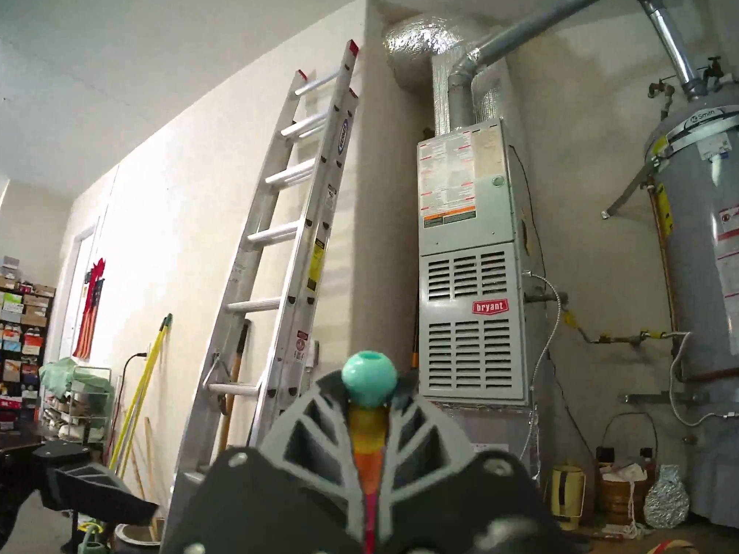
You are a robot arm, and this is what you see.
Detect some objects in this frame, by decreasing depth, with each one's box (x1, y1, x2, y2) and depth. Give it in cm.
- yellow pole: [109, 314, 172, 470], 193.4 cm
- silver foil object: [383, 14, 490, 94], 185.1 cm
- aluminum extension ladder: [167, 41, 358, 531], 171.2 cm
- brown wicker basket: [596, 470, 654, 525], 104.3 cm
- silver foil object: [643, 465, 690, 529], 96.1 cm

